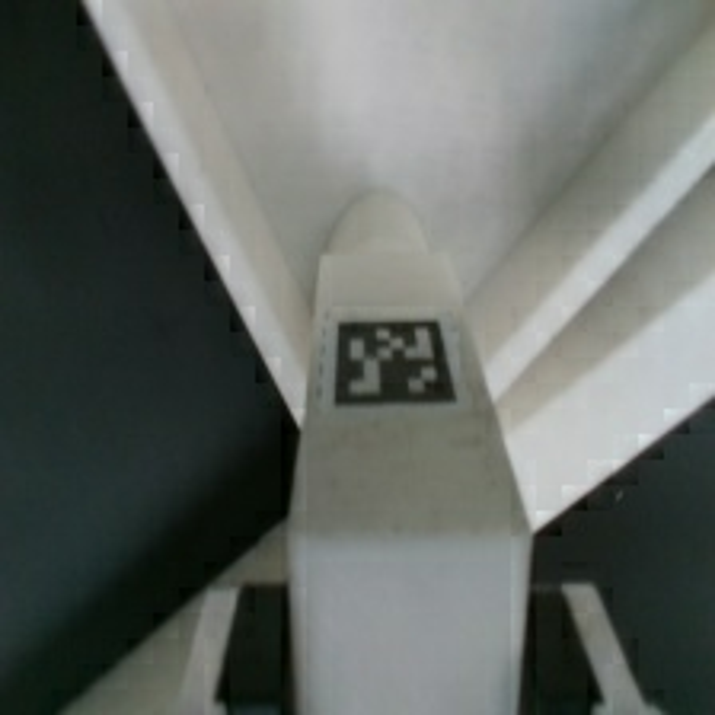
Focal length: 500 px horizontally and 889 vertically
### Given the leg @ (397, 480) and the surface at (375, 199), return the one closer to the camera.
leg @ (397, 480)

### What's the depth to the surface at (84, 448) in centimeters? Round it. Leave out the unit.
16

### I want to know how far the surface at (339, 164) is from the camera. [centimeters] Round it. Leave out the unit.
14

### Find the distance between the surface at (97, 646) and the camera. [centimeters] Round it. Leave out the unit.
18

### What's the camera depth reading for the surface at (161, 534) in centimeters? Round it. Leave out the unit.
17

